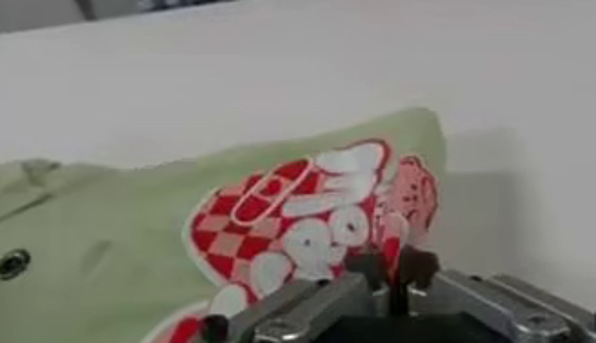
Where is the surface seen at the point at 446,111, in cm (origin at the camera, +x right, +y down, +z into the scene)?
(8.3, -3.3, 32.7)

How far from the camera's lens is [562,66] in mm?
327

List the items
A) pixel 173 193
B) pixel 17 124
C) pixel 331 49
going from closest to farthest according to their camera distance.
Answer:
pixel 173 193 → pixel 331 49 → pixel 17 124

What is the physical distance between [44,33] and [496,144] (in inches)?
21.29

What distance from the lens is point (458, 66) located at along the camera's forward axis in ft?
1.184

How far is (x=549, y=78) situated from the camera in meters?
0.321

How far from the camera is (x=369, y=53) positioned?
0.409 metres

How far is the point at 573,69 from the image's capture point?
0.320 m

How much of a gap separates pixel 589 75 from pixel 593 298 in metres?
0.153

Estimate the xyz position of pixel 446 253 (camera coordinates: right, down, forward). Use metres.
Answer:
(0.063, 0.034, 0.250)

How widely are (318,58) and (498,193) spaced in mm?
197

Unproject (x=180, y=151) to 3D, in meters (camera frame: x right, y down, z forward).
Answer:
(-0.070, -0.013, 0.381)

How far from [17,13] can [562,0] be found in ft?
8.097

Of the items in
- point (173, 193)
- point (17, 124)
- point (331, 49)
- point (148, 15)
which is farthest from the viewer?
point (148, 15)

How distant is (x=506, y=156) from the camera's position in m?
0.283

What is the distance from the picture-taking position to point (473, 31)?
38.8 cm

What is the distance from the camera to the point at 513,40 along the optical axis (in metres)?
0.364

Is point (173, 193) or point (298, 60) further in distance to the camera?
point (298, 60)

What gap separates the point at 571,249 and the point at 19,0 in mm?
2562

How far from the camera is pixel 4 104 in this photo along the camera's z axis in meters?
0.534

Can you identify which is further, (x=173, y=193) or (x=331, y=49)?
(x=331, y=49)

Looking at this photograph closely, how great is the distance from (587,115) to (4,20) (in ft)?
8.581
